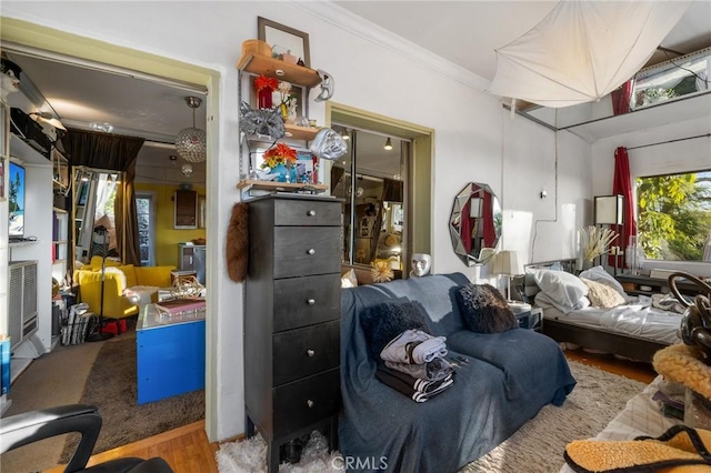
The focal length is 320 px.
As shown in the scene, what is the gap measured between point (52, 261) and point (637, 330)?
6.02 meters

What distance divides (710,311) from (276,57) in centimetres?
214

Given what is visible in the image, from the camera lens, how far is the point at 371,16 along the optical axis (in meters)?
2.36

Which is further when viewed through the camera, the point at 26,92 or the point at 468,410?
the point at 26,92

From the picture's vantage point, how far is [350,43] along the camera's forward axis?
2.40 metres

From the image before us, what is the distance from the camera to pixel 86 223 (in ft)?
16.3

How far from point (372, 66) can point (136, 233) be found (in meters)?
5.08

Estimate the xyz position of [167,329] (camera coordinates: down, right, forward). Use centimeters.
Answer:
(69, -141, 238)

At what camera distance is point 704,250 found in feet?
13.8

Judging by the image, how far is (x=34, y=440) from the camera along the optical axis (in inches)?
37.6

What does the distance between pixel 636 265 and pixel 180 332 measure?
5873 millimetres

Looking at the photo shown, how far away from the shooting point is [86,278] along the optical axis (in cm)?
412

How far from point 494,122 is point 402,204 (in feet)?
4.80

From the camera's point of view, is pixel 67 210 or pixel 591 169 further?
pixel 591 169

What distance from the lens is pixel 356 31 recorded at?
7.90 feet

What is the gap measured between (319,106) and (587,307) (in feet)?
11.2

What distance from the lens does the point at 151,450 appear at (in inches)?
72.1

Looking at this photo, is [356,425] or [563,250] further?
[563,250]

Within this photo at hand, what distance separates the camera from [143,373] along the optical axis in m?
2.35

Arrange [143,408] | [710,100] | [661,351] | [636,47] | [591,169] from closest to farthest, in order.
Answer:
[661,351], [636,47], [143,408], [710,100], [591,169]

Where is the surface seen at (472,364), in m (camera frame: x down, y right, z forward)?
(0.77, 0.71, 1.93)

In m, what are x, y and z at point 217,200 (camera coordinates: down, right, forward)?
(-0.21, -0.82, 1.89)

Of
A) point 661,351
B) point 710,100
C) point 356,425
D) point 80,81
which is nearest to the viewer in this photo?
point 661,351
